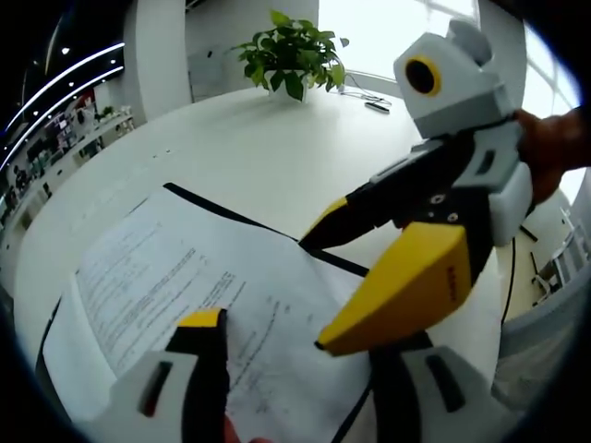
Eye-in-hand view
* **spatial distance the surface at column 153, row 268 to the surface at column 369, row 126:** 52 cm
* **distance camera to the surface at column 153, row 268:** 14 cm
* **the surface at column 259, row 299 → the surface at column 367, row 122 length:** 53 cm
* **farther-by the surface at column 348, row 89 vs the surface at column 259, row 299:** 99 cm
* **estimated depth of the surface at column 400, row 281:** 4 cm
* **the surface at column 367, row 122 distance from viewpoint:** 47 cm
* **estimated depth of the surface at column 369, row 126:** 44 cm
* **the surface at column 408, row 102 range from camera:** 10 cm
